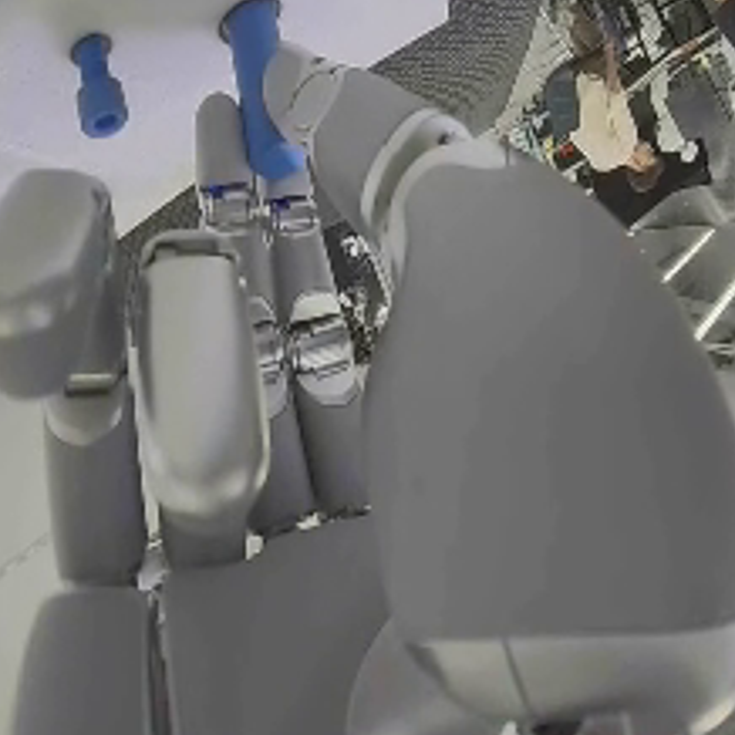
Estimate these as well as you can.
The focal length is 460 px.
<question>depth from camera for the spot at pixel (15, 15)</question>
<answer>70 millimeters</answer>
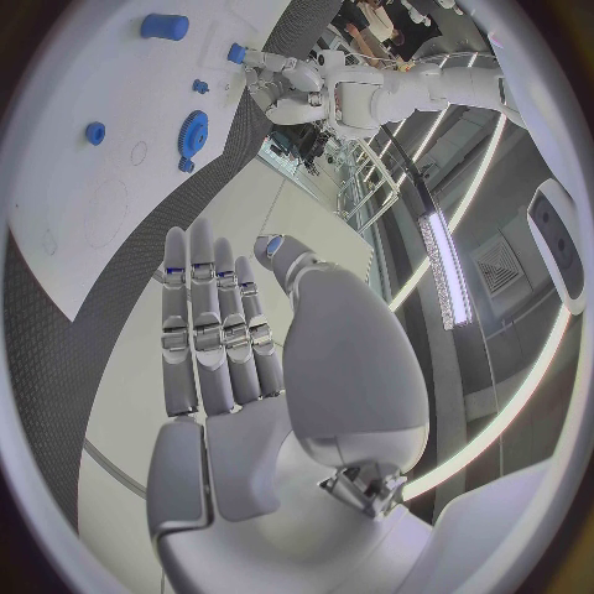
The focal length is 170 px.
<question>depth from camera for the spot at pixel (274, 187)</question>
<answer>890 millimeters</answer>
